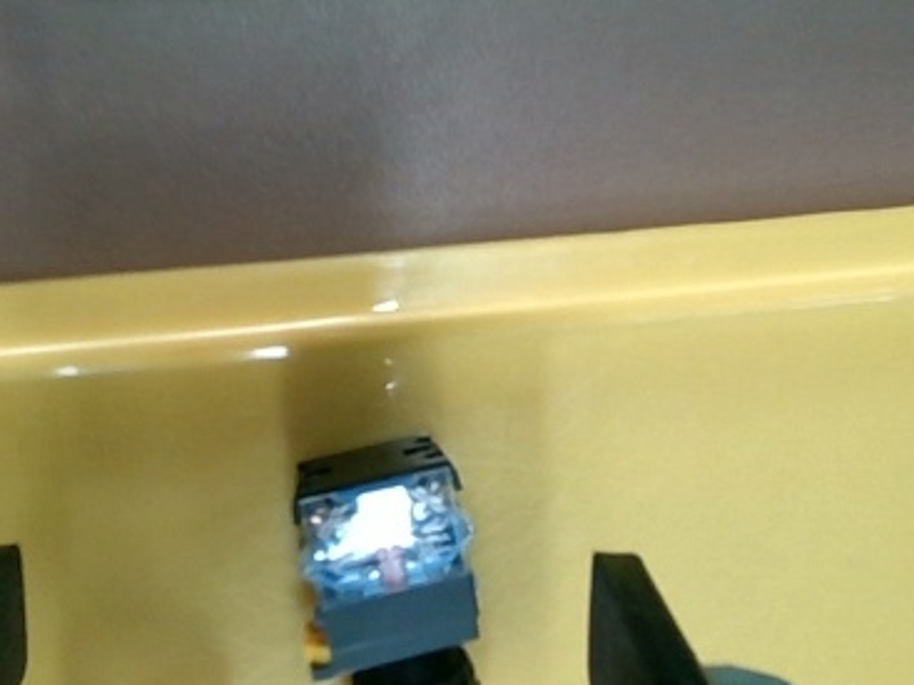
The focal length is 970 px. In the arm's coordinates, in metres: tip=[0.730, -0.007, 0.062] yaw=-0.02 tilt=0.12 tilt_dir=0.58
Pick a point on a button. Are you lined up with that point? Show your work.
Button: pixel (384, 566)
Spot straight below the gripper: (308, 501)
Gap right in the picture ≈ 0.015 m
Gap up in the picture ≈ -0.014 m
Picture right, in the arm's axes = (cos(yaw), sin(yaw)) = (cos(-0.02), sin(-0.02)) = (1.000, -0.020)
Picture up, in the arm's axes = (-sin(yaw), cos(yaw)) = (0.020, 1.000)
Move = gap right × picture right + gap up × picture up = 0.015 × (1.000, -0.020) + (-0.014) × (0.020, 1.000) = (0.015, -0.014) m
Goal = tip + move = (0.730, -0.007) + (0.015, -0.014) = (0.745, -0.021) m
Length of the move = √(0.015² + (-0.014)²) = 0.021 m
Lined up (within 0.02 m)? 0.021 ≥ 0.02, so no
